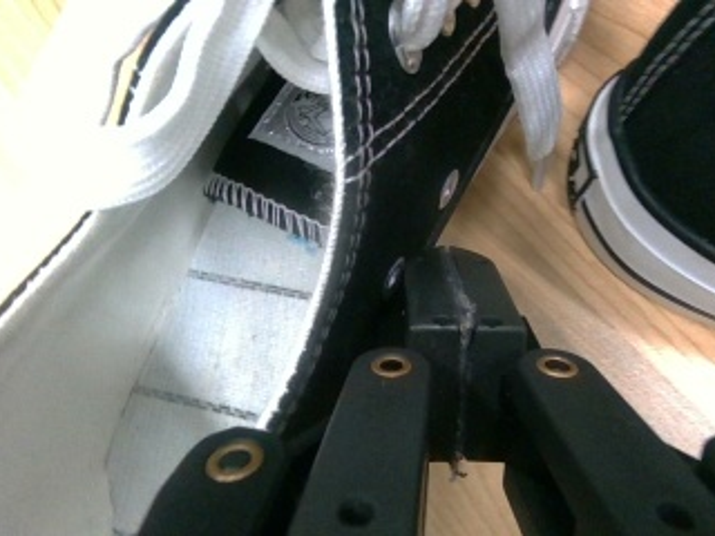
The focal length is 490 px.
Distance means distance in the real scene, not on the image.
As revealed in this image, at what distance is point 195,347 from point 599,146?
11.6 centimetres

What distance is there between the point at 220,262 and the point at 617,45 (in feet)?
0.462

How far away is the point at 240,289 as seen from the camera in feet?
0.462

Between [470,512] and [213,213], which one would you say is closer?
[470,512]

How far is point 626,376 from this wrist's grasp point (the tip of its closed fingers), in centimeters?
5.5

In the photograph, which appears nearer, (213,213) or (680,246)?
(680,246)

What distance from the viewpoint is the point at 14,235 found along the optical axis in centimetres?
15.4

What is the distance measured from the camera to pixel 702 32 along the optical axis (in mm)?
75

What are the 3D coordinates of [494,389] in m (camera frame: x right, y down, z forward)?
(0.023, 0.020, 0.078)

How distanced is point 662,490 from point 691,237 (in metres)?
0.065

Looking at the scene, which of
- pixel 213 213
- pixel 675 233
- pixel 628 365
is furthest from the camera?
pixel 213 213

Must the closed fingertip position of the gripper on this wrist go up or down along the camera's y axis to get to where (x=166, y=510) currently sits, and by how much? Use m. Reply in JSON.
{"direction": "down", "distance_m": 0.019}

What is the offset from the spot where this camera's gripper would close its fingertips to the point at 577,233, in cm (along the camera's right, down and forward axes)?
(4.4, -1.6, 2.0)

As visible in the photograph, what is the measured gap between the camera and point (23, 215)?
155 millimetres

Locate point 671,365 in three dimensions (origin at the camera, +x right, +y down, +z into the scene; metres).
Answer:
(0.080, 0.025, 0.117)

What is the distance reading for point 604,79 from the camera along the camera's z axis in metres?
0.145

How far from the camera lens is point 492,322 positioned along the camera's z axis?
7.7cm

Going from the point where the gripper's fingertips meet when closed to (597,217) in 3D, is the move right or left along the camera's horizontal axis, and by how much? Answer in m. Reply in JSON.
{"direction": "right", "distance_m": 0.040}

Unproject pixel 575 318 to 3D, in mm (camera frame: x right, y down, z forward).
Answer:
(58, 13, 124)

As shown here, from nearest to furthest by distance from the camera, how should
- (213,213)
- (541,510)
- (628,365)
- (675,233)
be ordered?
(541,510) < (675,233) < (628,365) < (213,213)

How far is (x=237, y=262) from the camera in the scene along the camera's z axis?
143 mm

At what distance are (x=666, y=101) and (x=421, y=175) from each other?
49mm

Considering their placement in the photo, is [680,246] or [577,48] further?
[577,48]

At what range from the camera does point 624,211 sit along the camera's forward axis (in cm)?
10.2

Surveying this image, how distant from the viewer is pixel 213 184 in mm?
147

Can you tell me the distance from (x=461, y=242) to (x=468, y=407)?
65 millimetres
